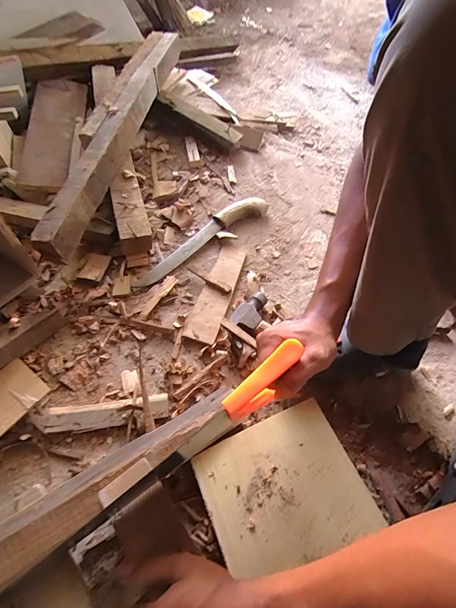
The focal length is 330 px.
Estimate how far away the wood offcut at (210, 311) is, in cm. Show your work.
Opposite edges: (216, 290), (195, 341)
Physical size ≈ 10.2 cm
Apparent size = √((216 − 195)² + (341 − 290)²) = 55 px
Depth = focal length × physical size / apparent size = 330 × 10.2 / 55 = 61.2 cm
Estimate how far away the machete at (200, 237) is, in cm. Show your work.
Opposite edges: (133, 286), (266, 202)
Physical size ≈ 34.2 cm
Apparent size = √((266 − 133)² + (286 − 202)²) = 157 px
Depth = focal length × physical size / apparent size = 330 × 34.2 / 157 = 71.9 cm
